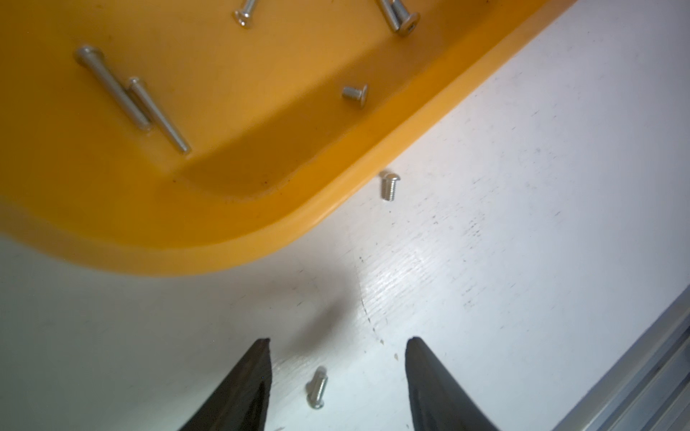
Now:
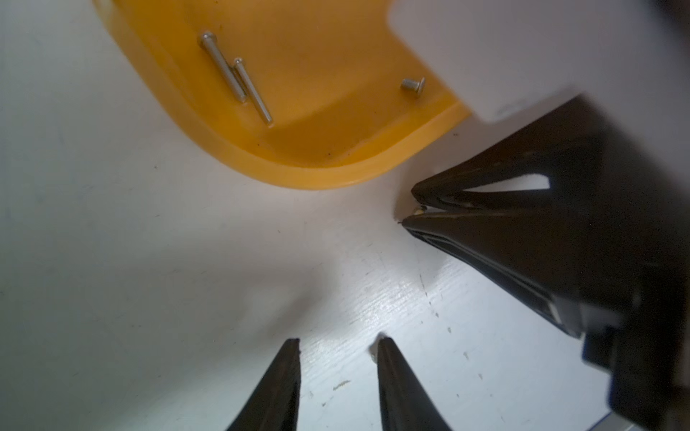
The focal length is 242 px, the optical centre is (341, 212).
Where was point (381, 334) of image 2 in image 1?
[319, 370]
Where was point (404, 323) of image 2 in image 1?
[344, 354]
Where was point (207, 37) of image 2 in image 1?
[89, 52]
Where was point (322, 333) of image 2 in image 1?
hidden
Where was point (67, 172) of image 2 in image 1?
out of view
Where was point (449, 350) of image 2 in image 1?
[395, 378]
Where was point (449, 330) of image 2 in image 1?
[395, 357]
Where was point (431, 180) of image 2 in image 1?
moved
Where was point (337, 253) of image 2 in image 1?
[266, 287]
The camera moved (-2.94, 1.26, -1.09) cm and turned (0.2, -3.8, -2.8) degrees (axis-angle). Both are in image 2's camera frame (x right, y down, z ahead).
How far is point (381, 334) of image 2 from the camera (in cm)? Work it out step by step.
In image 1: (319, 370)
Lens distortion: small, but non-square pixels can throw off triangulation
Estimated depth ≈ 14.0 cm
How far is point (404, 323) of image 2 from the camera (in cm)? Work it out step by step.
In image 1: (344, 354)
Lens distortion: small, but non-square pixels can throw off triangulation
Estimated depth ≈ 14.2 cm
